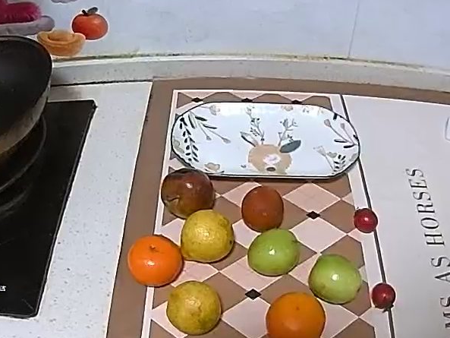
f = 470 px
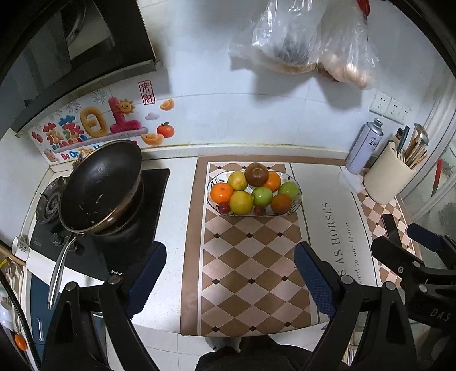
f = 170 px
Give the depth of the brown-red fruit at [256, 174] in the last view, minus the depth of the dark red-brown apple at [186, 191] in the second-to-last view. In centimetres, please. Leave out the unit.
-13.2
